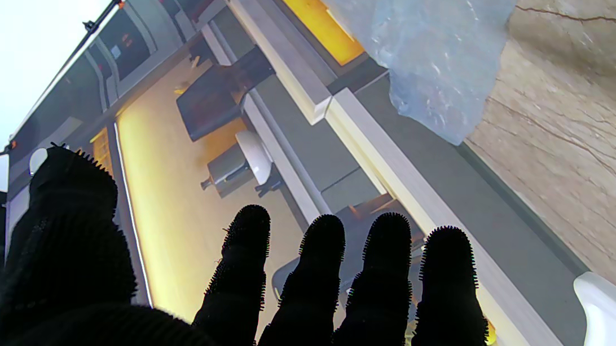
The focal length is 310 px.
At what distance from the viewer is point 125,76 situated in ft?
3.02

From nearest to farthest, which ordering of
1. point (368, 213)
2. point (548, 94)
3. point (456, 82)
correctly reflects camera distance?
point (548, 94) → point (456, 82) → point (368, 213)

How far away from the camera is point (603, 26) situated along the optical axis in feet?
0.59

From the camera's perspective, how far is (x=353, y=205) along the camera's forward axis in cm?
52.5

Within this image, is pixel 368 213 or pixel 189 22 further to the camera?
pixel 189 22

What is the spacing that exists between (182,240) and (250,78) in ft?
1.30

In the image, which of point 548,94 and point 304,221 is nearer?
point 548,94

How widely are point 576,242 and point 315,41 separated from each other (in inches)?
22.86

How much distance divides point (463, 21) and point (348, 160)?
0.990ft

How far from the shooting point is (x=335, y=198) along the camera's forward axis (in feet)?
1.77

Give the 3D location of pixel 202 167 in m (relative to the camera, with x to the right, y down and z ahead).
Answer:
(-0.235, -0.012, 0.670)

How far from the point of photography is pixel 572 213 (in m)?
0.35

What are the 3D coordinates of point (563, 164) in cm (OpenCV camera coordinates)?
(23.6, -0.7, 30.0)

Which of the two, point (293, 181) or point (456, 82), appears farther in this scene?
point (293, 181)

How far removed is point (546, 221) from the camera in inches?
16.68

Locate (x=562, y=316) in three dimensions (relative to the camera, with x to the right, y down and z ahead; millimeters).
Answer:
(315, 179, 389)

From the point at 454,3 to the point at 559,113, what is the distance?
126 mm

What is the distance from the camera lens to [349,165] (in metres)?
0.56

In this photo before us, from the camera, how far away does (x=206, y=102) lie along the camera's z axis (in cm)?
74.8

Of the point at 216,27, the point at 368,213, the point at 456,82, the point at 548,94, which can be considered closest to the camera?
the point at 548,94

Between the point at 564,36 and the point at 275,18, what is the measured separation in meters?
0.69

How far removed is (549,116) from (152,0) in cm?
117.2

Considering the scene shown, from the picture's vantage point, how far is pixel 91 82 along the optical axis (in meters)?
0.98
